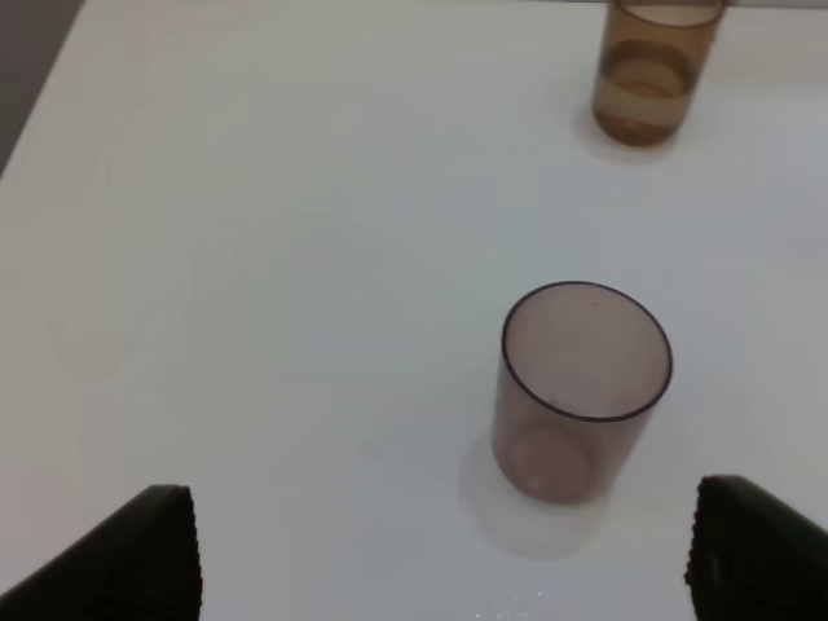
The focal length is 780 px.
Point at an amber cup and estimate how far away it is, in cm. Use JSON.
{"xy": [656, 39], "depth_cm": 45.8}
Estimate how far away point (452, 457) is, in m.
0.370
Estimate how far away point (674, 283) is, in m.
0.441
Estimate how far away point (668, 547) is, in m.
0.344
